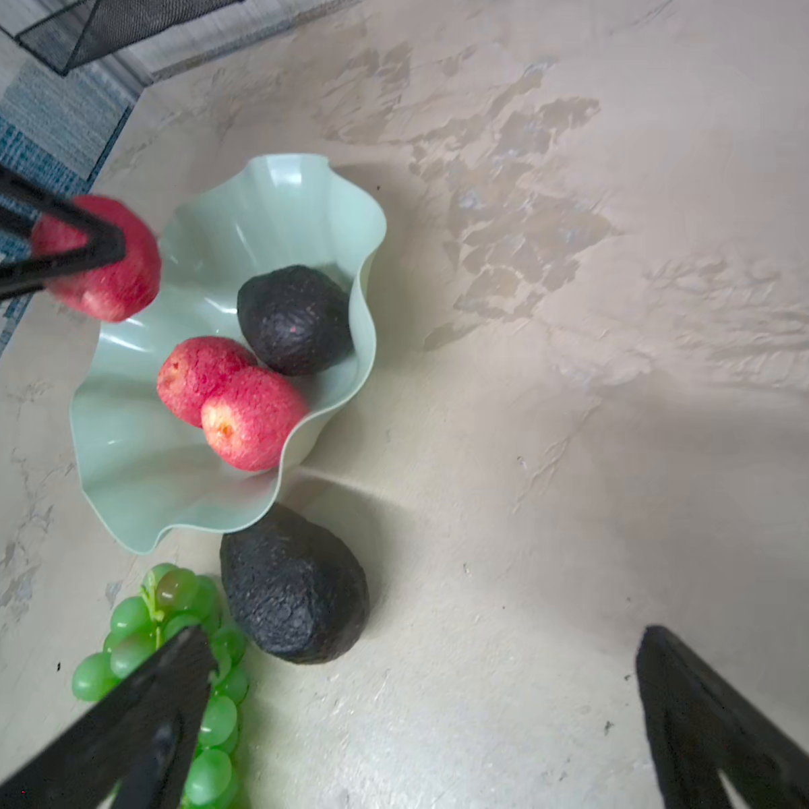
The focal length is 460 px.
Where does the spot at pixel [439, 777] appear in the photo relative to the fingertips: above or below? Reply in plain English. The spot at pixel [439, 777] appears below the fingertips in the photo.
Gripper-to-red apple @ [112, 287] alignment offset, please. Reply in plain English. Just 0.157 meters to the left and 0.030 meters up.
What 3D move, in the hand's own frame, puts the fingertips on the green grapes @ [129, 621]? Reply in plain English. The fingertips will meet the green grapes @ [129, 621] after a gripper-frame move of 0.137 meters to the left, 0.098 meters down and 0.088 meters forward.
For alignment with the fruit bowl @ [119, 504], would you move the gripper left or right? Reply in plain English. It's left for the fruit bowl @ [119, 504].
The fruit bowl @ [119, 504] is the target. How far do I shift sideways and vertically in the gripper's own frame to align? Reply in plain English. The sideways and vertical offset from the gripper's axis to the fruit bowl @ [119, 504] is 0.161 meters to the left and 0.070 meters down.
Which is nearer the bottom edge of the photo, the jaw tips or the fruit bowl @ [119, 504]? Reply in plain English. The jaw tips are closer to the bottom edge than the fruit bowl @ [119, 504].
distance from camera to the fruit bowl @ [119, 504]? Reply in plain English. The depth is 0.245 meters.
